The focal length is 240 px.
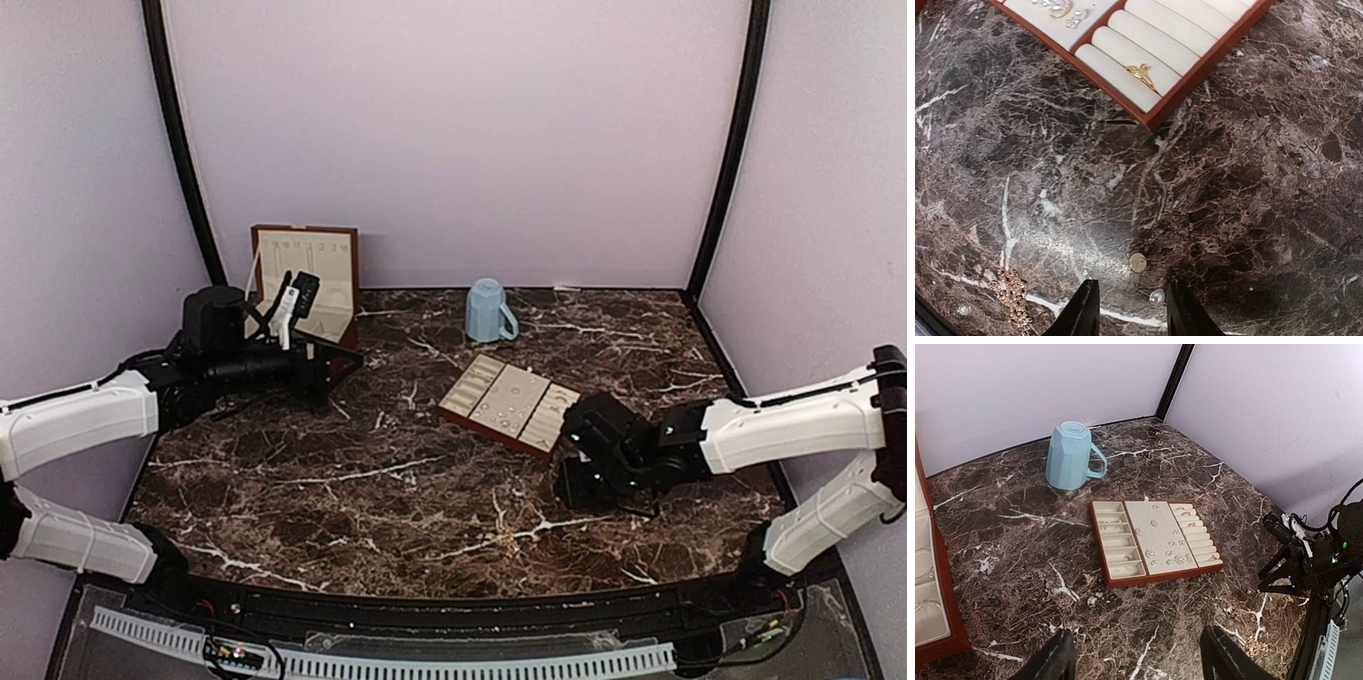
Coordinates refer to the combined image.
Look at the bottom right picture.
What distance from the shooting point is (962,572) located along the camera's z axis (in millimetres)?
271

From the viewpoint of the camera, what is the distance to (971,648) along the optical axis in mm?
211

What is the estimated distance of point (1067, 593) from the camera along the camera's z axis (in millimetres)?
307

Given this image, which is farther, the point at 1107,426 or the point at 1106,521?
the point at 1107,426

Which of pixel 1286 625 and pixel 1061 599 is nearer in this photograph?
pixel 1061 599

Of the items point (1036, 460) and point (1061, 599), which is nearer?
point (1061, 599)

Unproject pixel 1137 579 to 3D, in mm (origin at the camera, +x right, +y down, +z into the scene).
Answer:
(6, 94, 332)

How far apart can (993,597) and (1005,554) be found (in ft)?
0.229

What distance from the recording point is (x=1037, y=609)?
27.7 cm

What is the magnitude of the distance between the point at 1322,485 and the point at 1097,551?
69.5cm

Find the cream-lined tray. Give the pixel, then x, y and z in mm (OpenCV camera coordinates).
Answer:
(1149,580), at (25, 99, 345)

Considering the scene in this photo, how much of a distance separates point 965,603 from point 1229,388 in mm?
871

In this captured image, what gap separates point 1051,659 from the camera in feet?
0.217

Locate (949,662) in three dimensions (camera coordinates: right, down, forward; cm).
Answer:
(-21.8, 17.7, 18.8)

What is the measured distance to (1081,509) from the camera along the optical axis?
42.0cm

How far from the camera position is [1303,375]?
1.638 ft

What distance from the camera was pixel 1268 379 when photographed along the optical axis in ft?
1.896

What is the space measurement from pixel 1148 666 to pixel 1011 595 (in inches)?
7.90
